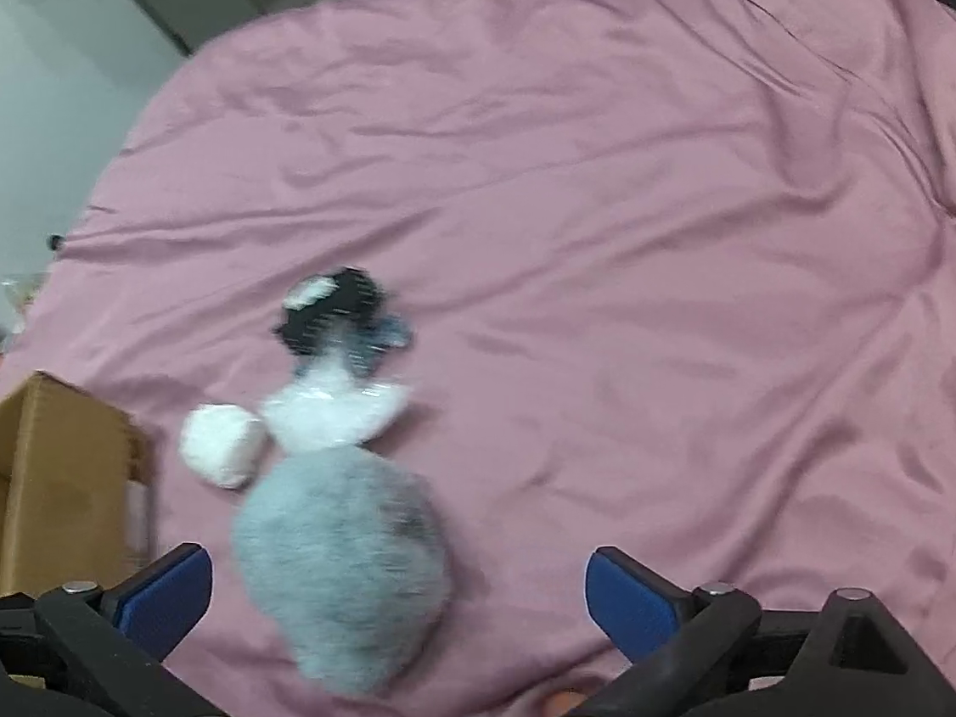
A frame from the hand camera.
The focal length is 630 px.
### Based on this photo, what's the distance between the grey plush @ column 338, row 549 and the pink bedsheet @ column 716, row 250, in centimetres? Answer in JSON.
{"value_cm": 22.1}

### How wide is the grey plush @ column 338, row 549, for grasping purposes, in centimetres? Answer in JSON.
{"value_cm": 7.5}

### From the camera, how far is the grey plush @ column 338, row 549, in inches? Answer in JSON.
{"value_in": 8.5}

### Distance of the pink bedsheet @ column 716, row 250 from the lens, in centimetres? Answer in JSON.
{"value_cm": 27.2}

